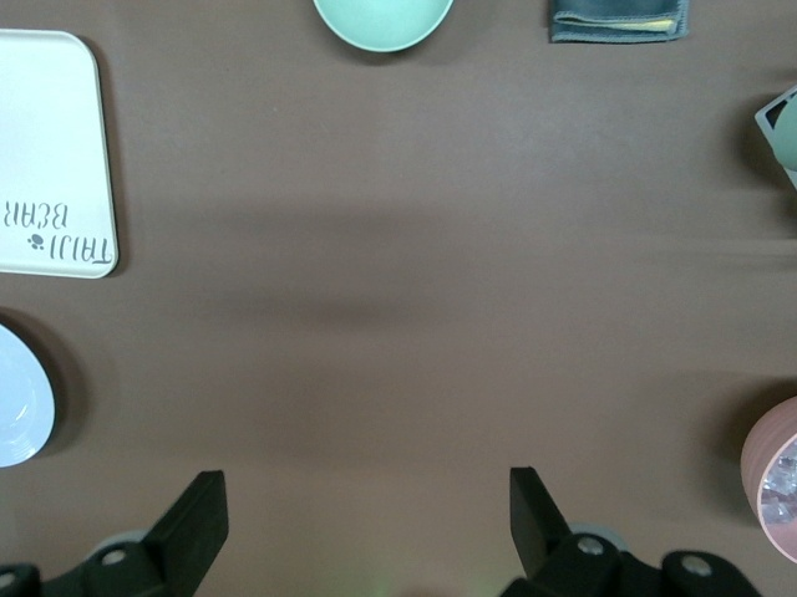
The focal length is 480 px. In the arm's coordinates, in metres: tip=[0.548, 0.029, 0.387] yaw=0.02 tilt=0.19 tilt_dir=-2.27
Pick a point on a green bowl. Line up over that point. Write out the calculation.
Green bowl: pixel (377, 25)
Going straight down, the gripper lands at: (432, 264)
Error right in the picture ≈ -0.053 m
Error up in the picture ≈ 0.240 m
Picture right, in the arm's axes = (cos(yaw), sin(yaw)) = (cos(0.02), sin(0.02)) = (1.000, 0.020)
Picture up, in the arm's axes = (-sin(yaw), cos(yaw)) = (-0.020, 1.000)
Move = error right · picture right + error up · picture up = -0.053 · (1.000, 0.020) + 0.240 · (-0.020, 1.000) = (-0.058, 0.239) m
Goal = tip + move = (0.548, 0.029) + (-0.058, 0.239) = (0.490, 0.268) m
Distance to move = √((-0.058)² + 0.239²) = 0.246 m
Lined up to begin with (within 0.02 m)? 0.246 ≥ 0.02, so no
